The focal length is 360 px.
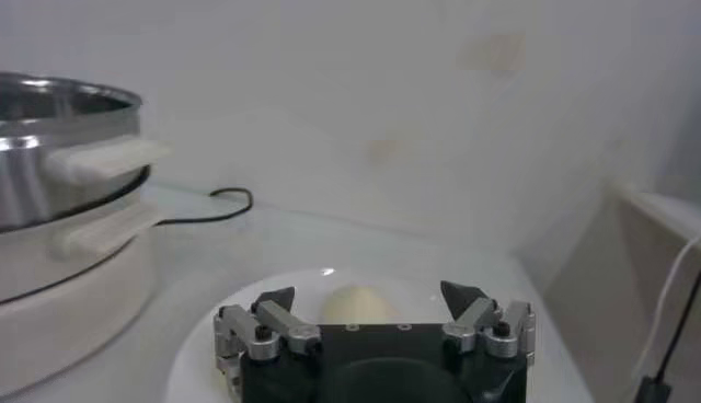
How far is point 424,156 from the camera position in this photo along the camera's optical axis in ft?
2.00

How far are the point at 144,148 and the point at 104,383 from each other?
0.22 metres

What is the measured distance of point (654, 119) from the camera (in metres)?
0.55

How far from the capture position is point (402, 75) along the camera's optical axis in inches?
22.42

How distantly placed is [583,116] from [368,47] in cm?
35.3

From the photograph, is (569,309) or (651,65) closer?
(651,65)

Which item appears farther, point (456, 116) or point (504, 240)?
point (504, 240)

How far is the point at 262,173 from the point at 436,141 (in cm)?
31.1

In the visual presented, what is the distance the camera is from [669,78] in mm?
531

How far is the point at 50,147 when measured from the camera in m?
0.27

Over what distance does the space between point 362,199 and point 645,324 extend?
0.57 metres

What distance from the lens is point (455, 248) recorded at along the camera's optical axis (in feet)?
2.18

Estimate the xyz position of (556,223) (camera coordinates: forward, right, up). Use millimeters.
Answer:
(623, 354, -27)

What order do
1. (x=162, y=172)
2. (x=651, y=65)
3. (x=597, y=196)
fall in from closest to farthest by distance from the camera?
(x=651, y=65)
(x=597, y=196)
(x=162, y=172)

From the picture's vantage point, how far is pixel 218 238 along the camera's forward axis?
0.61 metres

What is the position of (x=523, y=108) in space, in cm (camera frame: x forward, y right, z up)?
(56.7, 26.8, 15.7)

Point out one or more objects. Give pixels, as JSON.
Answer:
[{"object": "bun", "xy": [356, 302]}]

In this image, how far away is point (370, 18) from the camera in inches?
21.52
